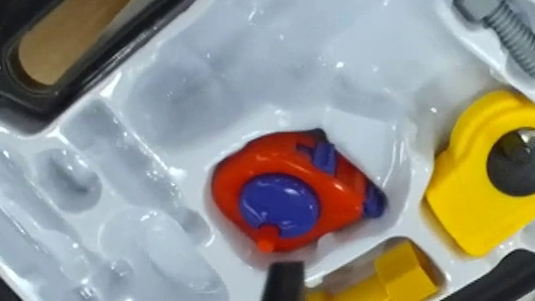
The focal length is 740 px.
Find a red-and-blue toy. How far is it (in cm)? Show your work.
Position in the image: (322, 209)
Opposite edges: (224, 217), (351, 163)
Apparent size = √((351 - 224)² + (217 - 163)²) = 138 px
Physical size ≈ 5.9 cm
Depth = focal length · physical size / apparent size = 740 · 5.9 / 138 = 31.6 cm
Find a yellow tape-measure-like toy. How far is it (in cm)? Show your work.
Position in the image: (482, 206)
Opposite edges: (461, 114), (534, 220)
Apparent size = √((534 - 461)² + (220 - 114)²) = 129 px
Physical size ≈ 5.2 cm
Depth = focal length · physical size / apparent size = 740 · 5.2 / 129 = 29.8 cm
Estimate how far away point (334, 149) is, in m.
0.31
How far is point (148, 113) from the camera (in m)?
0.30
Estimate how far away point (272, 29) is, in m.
0.31
